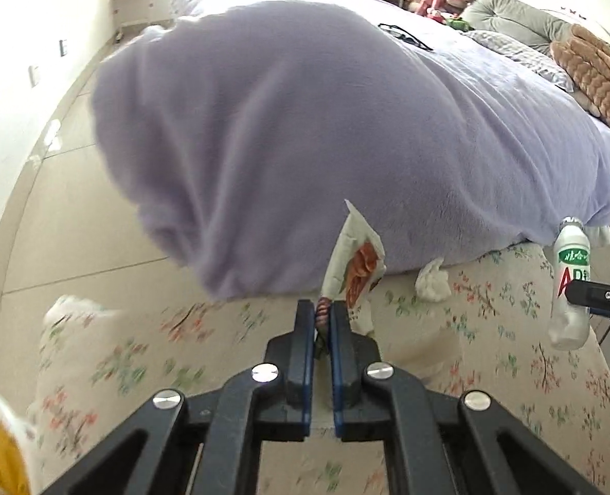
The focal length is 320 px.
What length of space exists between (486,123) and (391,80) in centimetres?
14.6

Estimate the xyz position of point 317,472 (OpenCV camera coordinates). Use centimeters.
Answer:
(0.7, 16.0, 18.4)

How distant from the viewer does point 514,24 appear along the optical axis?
1.29 m

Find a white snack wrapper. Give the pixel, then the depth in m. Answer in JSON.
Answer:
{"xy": [351, 263], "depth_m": 0.142}

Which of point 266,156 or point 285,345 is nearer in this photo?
point 285,345

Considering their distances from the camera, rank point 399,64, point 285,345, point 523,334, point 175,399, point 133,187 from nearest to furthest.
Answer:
point 175,399 → point 285,345 → point 399,64 → point 133,187 → point 523,334

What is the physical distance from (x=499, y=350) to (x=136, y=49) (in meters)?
0.43

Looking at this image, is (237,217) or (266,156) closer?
(266,156)

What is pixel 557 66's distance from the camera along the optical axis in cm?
91.6

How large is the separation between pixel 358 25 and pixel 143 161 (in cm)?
20.7

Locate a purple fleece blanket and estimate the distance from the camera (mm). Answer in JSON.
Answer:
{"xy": [335, 124], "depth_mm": 215}

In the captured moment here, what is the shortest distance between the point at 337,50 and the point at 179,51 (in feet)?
0.39

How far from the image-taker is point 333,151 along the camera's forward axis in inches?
8.76

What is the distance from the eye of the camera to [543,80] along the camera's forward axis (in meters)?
0.56

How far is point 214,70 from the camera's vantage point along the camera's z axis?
194mm

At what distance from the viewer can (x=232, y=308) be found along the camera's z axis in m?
0.26

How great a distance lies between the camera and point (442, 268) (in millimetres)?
315

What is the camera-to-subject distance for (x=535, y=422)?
207 millimetres

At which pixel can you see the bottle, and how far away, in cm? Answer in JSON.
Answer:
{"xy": [572, 322], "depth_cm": 20.1}

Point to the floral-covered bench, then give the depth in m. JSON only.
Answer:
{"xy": [515, 371], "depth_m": 0.243}

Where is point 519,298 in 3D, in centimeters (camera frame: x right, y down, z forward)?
(24.4, 6.2, 29.9)

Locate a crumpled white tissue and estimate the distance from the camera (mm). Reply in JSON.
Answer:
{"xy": [432, 279], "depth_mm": 283}
